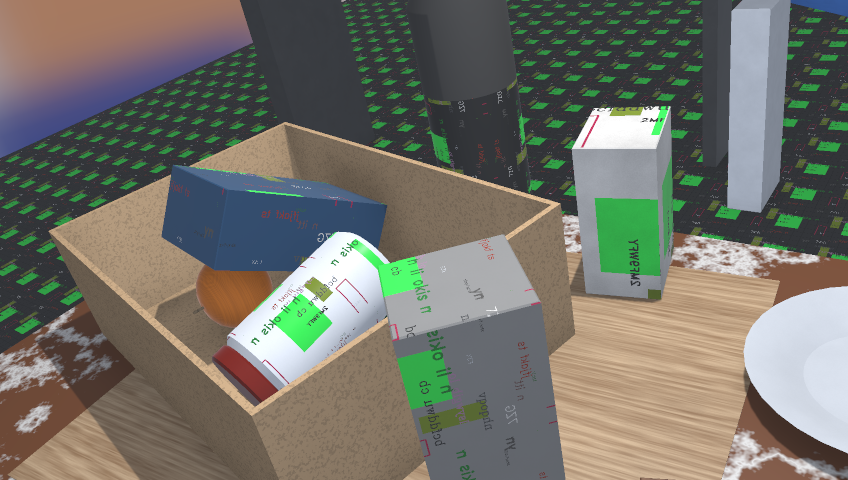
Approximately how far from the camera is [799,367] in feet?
1.618

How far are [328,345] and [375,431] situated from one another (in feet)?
0.317

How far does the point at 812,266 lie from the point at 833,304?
0.074 m

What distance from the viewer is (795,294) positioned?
56.7 centimetres

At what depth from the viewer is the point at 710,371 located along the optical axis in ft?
1.684

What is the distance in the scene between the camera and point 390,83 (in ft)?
13.864

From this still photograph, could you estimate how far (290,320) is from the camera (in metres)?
0.523

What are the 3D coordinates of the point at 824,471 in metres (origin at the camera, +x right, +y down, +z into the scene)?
(0.238, 0.137, 0.428)

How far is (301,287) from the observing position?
53.8cm

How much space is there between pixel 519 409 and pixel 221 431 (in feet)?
0.739

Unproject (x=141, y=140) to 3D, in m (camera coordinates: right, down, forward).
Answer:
(-1.653, -0.582, 4.219)

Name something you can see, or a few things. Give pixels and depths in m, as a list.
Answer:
- box [625, 200]: 0.555 m

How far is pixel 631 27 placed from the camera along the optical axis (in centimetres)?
424.5

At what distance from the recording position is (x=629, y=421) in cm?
48.9

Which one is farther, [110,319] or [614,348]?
[110,319]

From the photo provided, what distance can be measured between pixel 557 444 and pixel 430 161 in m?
2.846

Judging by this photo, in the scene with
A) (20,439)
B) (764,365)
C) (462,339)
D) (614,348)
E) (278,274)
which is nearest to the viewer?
(462,339)

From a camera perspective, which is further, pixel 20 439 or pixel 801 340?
pixel 20 439
